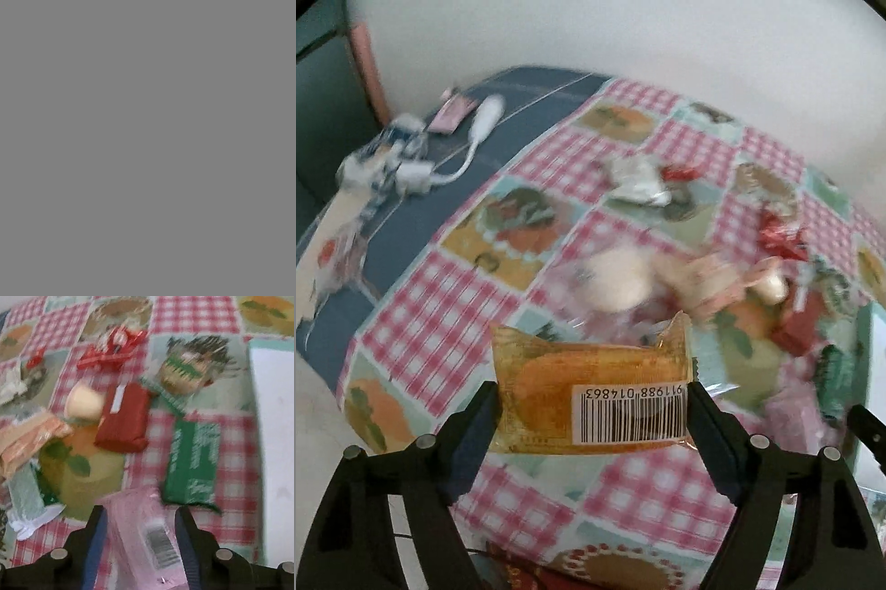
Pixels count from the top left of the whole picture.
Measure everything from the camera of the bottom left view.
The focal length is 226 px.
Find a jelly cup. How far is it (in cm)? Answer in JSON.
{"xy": [83, 403], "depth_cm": 22.7}
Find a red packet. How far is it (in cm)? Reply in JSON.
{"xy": [125, 418], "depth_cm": 21.1}
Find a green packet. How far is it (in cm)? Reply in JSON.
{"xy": [194, 461], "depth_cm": 18.0}
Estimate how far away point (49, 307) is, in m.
0.379
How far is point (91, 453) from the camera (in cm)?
23.6
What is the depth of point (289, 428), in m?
0.188
